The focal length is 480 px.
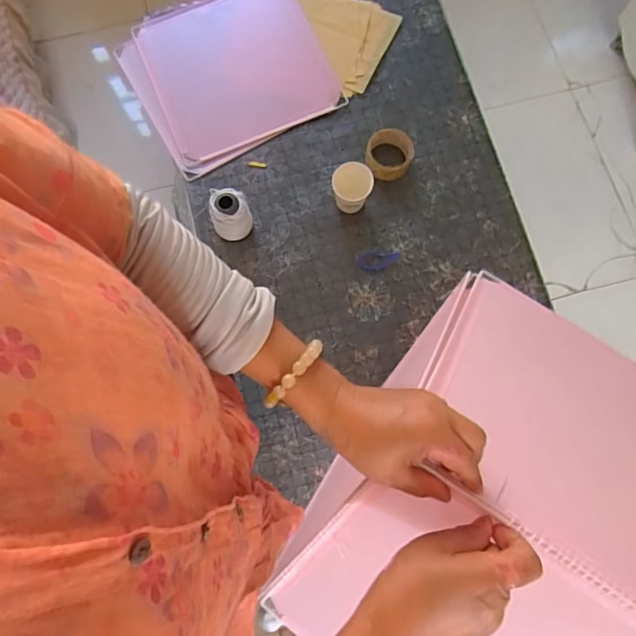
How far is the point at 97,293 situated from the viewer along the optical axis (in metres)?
0.202

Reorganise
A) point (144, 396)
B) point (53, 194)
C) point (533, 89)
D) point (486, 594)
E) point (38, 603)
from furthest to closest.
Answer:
point (533, 89), point (486, 594), point (53, 194), point (144, 396), point (38, 603)

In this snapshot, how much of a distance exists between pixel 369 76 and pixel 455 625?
971mm

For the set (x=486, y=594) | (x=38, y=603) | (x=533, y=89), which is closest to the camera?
(x=38, y=603)

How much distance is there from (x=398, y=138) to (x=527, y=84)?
90.0 centimetres

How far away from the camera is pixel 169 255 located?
31.8 centimetres

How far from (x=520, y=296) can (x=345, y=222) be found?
39.8cm

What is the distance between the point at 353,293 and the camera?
903 mm

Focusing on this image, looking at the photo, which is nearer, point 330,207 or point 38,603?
point 38,603

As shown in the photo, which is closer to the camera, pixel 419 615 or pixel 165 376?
pixel 165 376

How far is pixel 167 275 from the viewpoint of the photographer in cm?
32.0

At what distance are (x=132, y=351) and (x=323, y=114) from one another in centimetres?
89.4

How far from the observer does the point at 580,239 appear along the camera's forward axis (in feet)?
4.722

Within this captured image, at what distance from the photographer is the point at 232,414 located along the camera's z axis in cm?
36.0

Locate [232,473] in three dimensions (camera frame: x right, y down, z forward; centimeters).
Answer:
(-6.0, 10.8, 34.0)

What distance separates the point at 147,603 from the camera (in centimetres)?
18.9

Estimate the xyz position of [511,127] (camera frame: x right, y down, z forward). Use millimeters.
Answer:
(603, -598, 1518)

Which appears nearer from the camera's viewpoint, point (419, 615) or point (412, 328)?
point (419, 615)

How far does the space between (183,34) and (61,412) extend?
110.0 cm

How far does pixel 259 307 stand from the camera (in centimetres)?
34.9

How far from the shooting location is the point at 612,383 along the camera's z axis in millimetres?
599

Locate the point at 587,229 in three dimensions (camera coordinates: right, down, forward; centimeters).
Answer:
(79.3, -26.4, 144.9)
